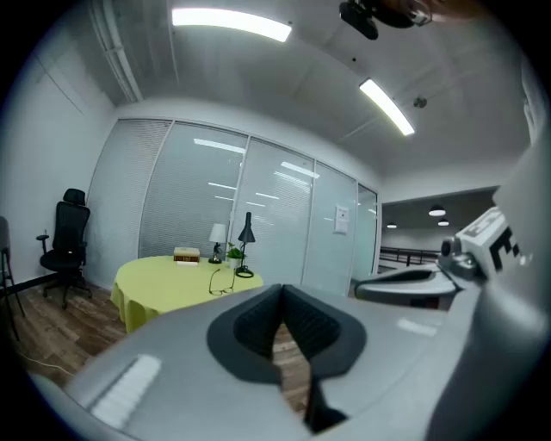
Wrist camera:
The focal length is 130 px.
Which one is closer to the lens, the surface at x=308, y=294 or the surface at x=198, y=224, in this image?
the surface at x=308, y=294
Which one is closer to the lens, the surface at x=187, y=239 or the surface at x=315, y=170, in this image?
the surface at x=187, y=239
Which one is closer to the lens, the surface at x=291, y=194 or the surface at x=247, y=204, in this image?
the surface at x=247, y=204
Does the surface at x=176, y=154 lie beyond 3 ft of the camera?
yes
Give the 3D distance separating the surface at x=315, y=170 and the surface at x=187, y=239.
7.0 ft
